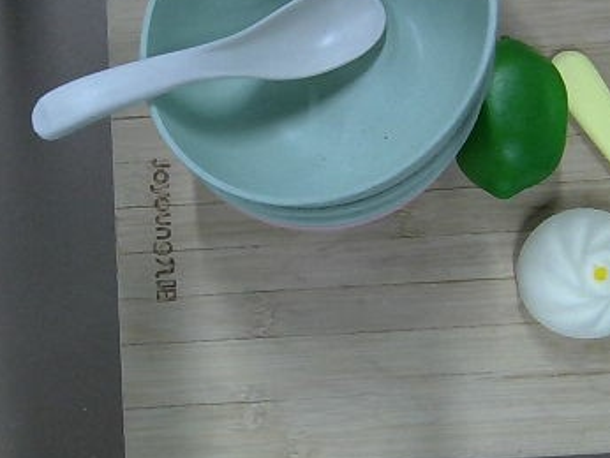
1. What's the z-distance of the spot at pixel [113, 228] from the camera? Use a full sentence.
The range from the camera to the spot at pixel [113, 228] is 41.0 cm.
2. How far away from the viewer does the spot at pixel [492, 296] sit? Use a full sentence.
The image puts the spot at pixel [492, 296] at a depth of 39.0 cm.
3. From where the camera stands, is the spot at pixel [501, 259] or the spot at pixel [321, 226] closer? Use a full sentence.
Between the spot at pixel [501, 259] and the spot at pixel [321, 226], the lens is nearest to the spot at pixel [321, 226].
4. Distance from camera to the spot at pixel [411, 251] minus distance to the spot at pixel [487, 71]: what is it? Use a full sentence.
In this image, the spot at pixel [411, 251] is behind the spot at pixel [487, 71] by roughly 11.7 cm.
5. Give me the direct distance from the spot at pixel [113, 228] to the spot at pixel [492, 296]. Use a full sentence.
Measured in 3D, the distance from the spot at pixel [113, 228] to the spot at pixel [492, 296] is 19.0 cm.
